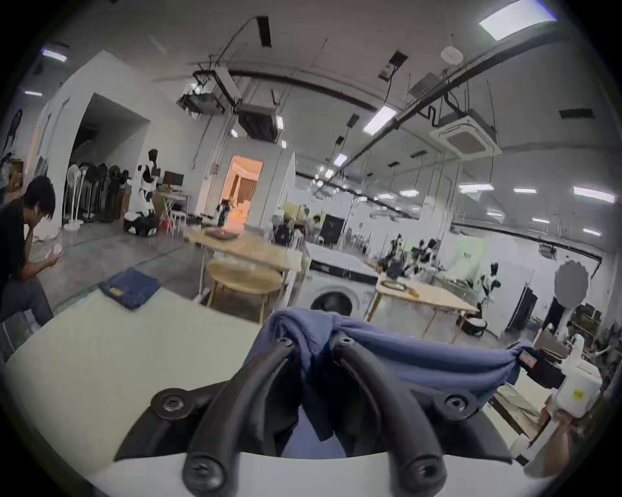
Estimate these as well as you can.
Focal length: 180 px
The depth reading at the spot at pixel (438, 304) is 1.5 metres.
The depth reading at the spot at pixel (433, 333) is 2.5 metres.
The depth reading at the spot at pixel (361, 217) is 8.4 metres.
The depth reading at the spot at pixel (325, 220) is 8.1 metres.
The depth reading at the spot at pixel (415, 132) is 5.1 metres.
